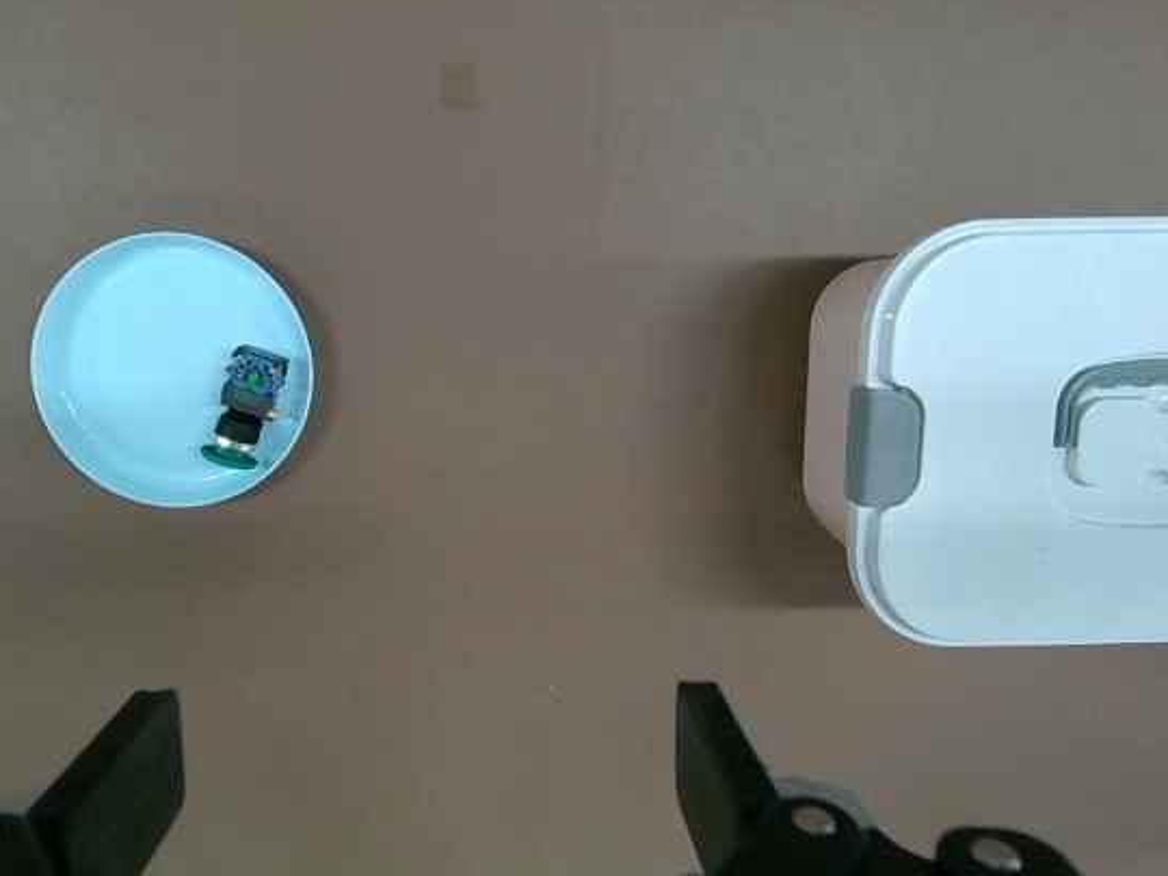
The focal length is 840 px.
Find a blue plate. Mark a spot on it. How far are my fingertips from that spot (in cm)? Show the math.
Where the fingertips would meet: pixel (434, 700), depth ≈ 16.4 cm
Blue plate: pixel (141, 325), depth ≈ 56.5 cm
Ahead = object depth − fingertip depth = 56.5 − 16.4 = 40.1 cm
Right of the fingertips ≈ -22.4 cm
Down from the fingertips ≈ -10.2 cm
Distance = √(ahead² + right² + down²) = √(40.1² + (-22.4)² + (-10.2)²) = 47.1 cm
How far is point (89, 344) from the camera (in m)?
0.565
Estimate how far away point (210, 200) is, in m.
0.557
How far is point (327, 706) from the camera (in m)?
0.617
